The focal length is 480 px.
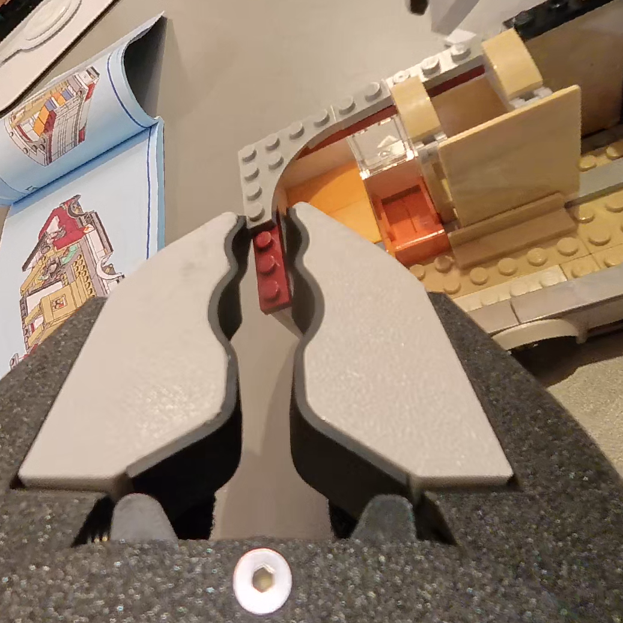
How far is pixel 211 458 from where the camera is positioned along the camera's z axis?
0.074 m

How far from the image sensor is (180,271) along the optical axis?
99 millimetres

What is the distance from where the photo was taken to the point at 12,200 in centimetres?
29.8

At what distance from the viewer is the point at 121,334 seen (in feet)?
0.275

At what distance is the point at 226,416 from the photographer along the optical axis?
7.3 cm

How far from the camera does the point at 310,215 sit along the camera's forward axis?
0.390ft

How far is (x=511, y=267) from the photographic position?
140 millimetres

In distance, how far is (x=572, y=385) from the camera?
0.479 feet
